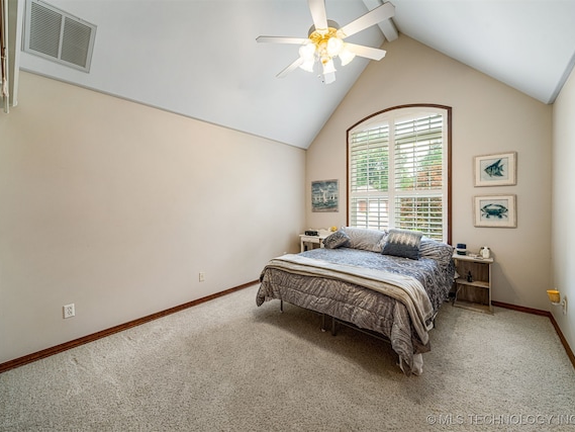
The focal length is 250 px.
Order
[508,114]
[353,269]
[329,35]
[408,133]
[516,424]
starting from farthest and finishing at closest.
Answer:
[408,133] > [508,114] > [353,269] > [329,35] > [516,424]

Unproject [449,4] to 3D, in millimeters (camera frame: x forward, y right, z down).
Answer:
(2194, 1417, -1850)

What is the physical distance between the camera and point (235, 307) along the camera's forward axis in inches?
123

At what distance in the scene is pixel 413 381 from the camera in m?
1.80

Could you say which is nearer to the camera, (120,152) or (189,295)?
(120,152)

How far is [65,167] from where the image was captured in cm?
225

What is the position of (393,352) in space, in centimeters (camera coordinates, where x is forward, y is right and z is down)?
(216, 92, 118)

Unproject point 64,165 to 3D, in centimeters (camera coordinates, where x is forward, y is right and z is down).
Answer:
(224, -199, -45)

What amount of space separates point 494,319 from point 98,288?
416 cm

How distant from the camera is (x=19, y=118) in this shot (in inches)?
80.0

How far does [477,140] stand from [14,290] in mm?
5004

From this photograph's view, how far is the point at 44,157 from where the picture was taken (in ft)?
7.05

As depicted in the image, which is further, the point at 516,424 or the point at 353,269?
the point at 353,269

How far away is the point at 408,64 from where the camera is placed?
11.9 feet

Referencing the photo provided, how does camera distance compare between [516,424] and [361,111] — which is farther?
[361,111]

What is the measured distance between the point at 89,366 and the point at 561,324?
4170mm

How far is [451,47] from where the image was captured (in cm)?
298

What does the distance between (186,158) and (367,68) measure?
3.18m

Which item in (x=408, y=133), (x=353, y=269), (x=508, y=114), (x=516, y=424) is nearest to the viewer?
(x=516, y=424)

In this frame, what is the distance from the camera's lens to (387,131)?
390 centimetres

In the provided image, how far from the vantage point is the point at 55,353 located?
2.18 metres

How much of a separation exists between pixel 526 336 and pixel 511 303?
2.50ft

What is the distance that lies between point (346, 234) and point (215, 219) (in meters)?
1.92
